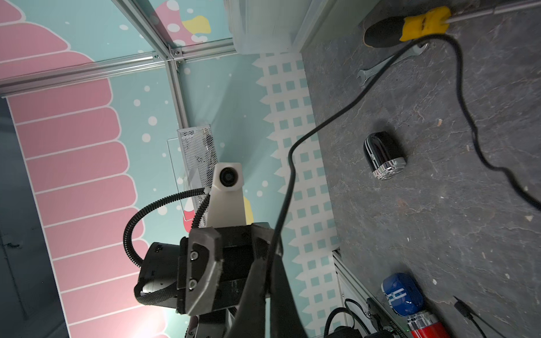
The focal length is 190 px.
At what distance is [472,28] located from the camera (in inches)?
7.39

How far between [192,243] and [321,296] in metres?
0.713

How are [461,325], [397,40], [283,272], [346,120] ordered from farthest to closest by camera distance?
[346,120], [461,325], [397,40], [283,272]

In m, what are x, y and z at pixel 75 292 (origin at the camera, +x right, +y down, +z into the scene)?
(-0.651, 0.383, 0.632)

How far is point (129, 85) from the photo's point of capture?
0.620 metres

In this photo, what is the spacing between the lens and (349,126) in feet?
1.415

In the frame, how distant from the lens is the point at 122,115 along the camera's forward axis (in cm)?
62.3

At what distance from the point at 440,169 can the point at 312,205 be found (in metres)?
0.481

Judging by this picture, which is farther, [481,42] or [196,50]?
[196,50]

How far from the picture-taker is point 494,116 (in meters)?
0.188

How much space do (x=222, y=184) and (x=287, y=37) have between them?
9.51 inches

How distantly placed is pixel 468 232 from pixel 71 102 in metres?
0.992

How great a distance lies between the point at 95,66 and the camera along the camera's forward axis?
22.86 inches

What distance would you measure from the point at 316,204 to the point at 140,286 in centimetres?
57.8

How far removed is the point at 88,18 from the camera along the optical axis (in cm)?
43.6

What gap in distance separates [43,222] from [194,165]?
22.72 inches

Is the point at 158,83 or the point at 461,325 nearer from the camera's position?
the point at 461,325

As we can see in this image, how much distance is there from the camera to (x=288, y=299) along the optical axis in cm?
7.3

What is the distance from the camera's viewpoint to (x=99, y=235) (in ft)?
2.082

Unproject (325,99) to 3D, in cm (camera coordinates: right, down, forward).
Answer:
(14.6, -17.3, 51.4)

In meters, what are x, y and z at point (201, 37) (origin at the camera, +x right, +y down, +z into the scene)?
(-0.215, -0.383, 0.590)

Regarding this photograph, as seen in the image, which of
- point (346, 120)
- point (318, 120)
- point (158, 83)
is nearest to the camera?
point (346, 120)

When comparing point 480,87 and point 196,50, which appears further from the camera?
point 196,50
